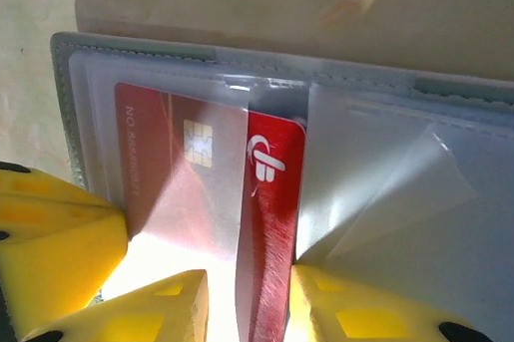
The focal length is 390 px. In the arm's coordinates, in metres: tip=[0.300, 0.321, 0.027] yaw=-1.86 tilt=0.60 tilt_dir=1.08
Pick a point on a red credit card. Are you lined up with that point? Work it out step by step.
Red credit card: pixel (275, 139)
Spot straight below the gripper: (259, 275)
Error right in the picture ≈ 0.005 m
Error up in the picture ≈ 0.037 m
Picture right, in the arm's axes = (cos(yaw), sin(yaw)) = (cos(-1.86), sin(-1.86)) = (-0.285, -0.958)
Picture up, in the arm's axes = (-sin(yaw), cos(yaw)) = (0.958, -0.285)
Move = error right × picture right + error up × picture up = 0.005 × (-0.285, -0.958) + 0.037 × (0.958, -0.285) = (0.034, -0.015) m
Target = tip + move = (0.300, 0.321) + (0.034, -0.015) = (0.334, 0.306) m
Distance to move = √(0.034² + (-0.015)²) = 0.037 m
Lined up (within 0.02 m)? 0.037 ≥ 0.02, so no
